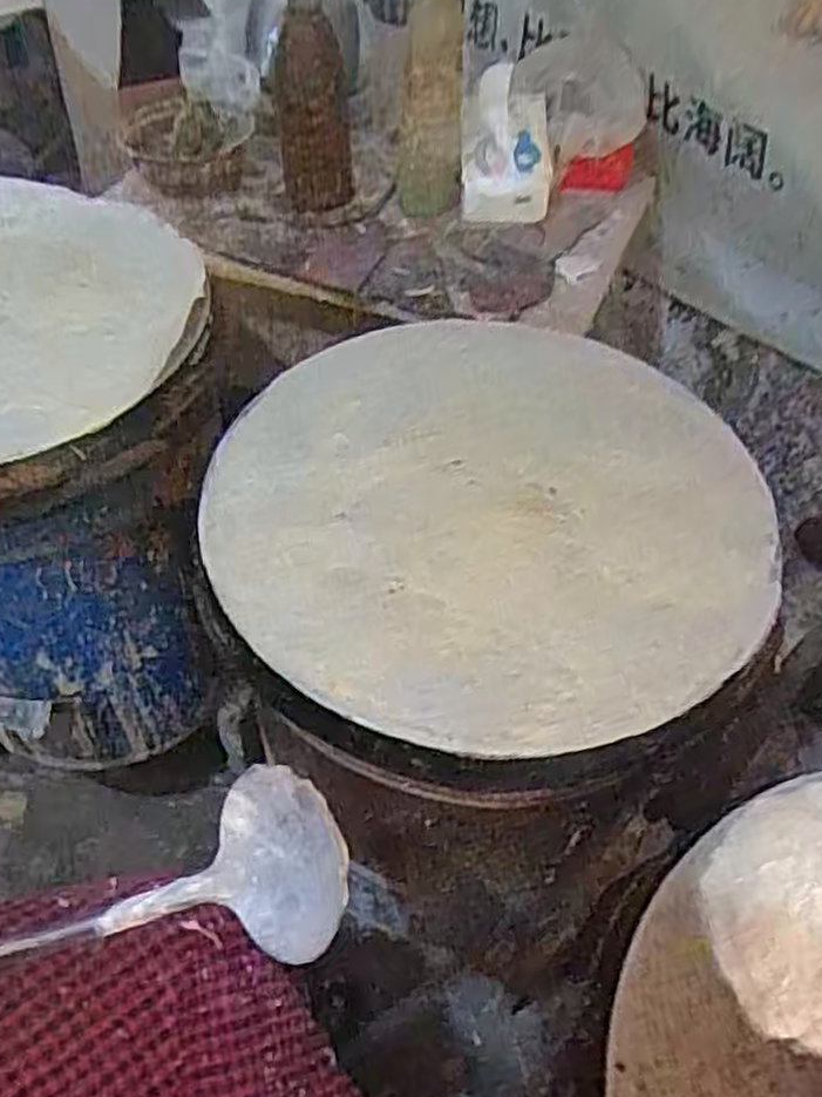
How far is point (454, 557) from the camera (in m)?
0.571
